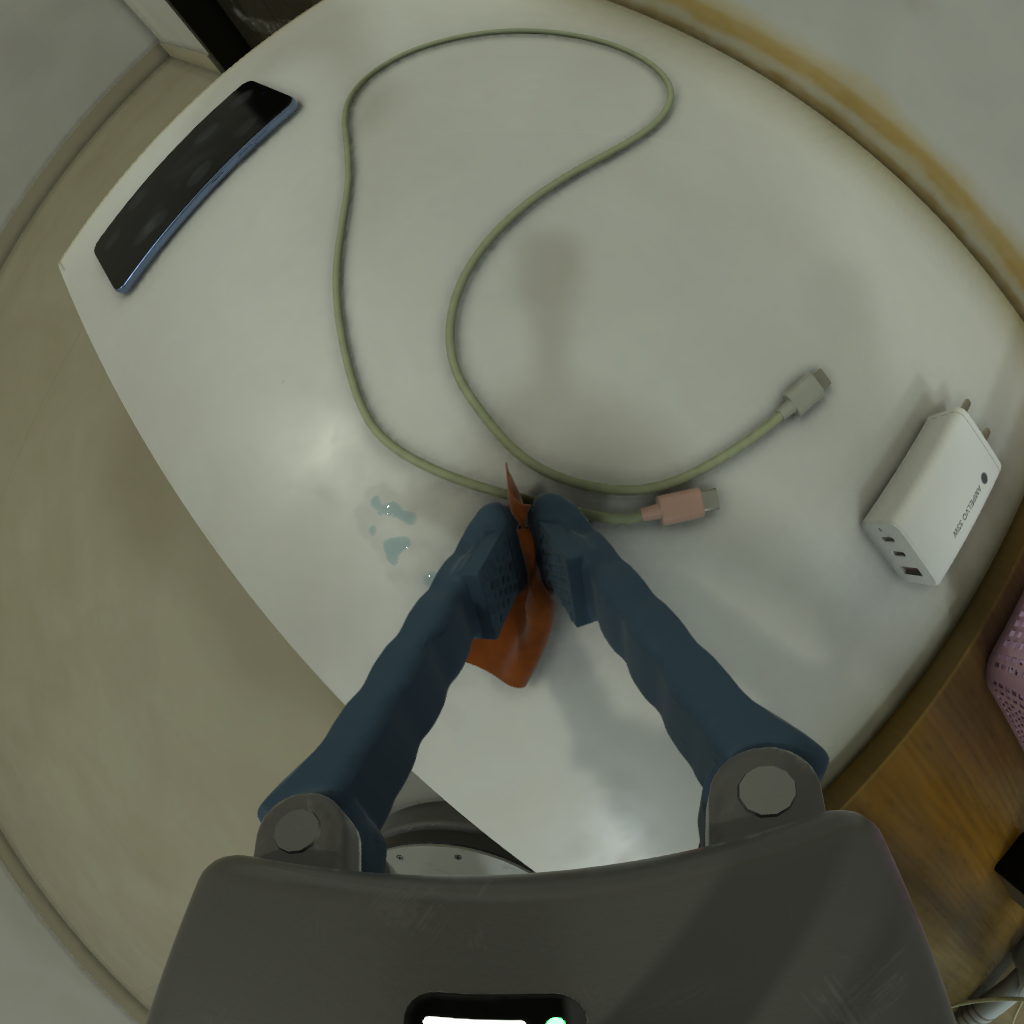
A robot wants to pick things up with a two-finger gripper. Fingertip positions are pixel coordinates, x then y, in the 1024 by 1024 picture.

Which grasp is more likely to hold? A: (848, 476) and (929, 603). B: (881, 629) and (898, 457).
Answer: A

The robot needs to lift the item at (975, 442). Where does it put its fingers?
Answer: [[840, 465], [952, 585]]

